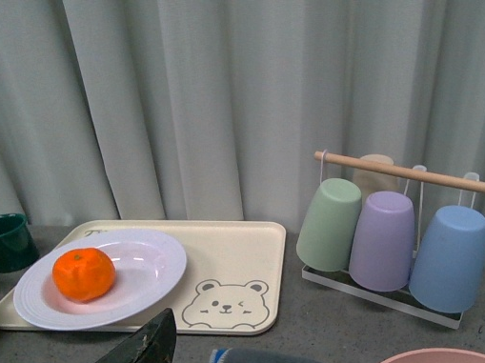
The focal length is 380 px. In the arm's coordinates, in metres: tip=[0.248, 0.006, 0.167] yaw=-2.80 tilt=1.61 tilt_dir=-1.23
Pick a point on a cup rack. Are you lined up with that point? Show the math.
Cup rack: at (401, 300)
Spot straight below the gripper: below the picture
Error right in the picture ~ 0.129 m
Error up in the picture ~ 0.330 m
Picture right, in the arm's axes = (cos(yaw), sin(yaw)) = (cos(-2.80), sin(-2.80)) = (-0.942, -0.335)
Picture up, in the arm's axes = (-sin(yaw), cos(yaw)) = (0.335, -0.942)
Move = error right * picture right + error up * picture up = 0.129 * (-0.942, -0.335) + 0.330 * (0.335, -0.942) = (-0.011, -0.354) m
New position = tip + move = (0.248, 0.006) + (-0.011, -0.354) = (0.237, -0.348) m
Distance to move = sqrt((-0.011)**2 + (-0.354)**2) = 0.354 m
Lined up (within 0.02 m)? 0.354 >= 0.02, so no
